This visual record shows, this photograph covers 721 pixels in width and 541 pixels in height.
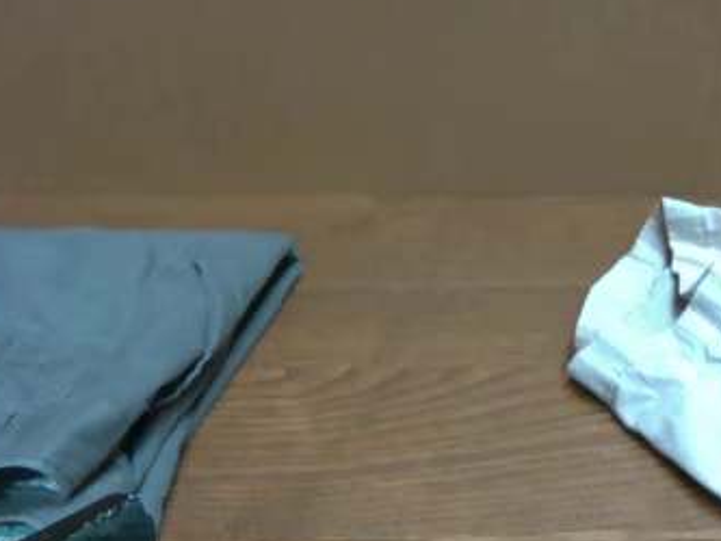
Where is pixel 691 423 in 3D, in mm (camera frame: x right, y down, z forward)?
(160, 74, 316)

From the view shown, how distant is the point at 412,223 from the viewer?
0.57 metres

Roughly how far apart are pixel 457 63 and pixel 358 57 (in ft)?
0.26

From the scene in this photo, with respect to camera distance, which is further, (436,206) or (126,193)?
(126,193)

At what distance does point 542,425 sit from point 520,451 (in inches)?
0.88

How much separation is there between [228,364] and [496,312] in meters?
0.17

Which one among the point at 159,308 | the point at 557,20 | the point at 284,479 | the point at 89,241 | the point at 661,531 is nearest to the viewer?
the point at 661,531

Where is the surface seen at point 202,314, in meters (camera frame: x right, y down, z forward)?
(-0.079, 0.023, 0.383)

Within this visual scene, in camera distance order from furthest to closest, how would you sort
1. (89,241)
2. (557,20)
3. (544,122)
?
(544,122), (557,20), (89,241)

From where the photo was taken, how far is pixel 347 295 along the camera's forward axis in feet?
1.57

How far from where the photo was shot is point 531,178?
602 mm

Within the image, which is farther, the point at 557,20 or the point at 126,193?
the point at 126,193

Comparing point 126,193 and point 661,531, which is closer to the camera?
point 661,531

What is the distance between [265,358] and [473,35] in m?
0.30

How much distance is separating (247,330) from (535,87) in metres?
0.30

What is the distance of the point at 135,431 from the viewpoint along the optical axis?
334mm

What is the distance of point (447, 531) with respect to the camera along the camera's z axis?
0.30 metres

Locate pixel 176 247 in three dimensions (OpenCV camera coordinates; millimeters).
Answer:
(-108, -13, 454)

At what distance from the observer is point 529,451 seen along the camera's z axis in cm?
33.4

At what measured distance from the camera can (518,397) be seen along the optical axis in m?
0.37

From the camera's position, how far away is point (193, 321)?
37.8cm

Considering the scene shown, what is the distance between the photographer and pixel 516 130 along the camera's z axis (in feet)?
1.91

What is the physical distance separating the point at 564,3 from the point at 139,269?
357mm
